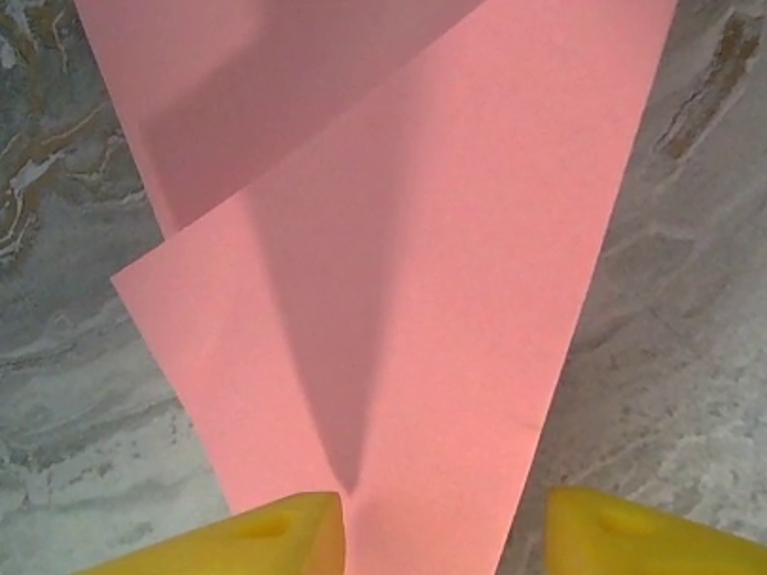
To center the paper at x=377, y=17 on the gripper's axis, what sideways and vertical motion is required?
The offset is 1.0cm left and 5.4cm up.
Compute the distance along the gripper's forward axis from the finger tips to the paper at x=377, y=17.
I'd say 5.5cm.
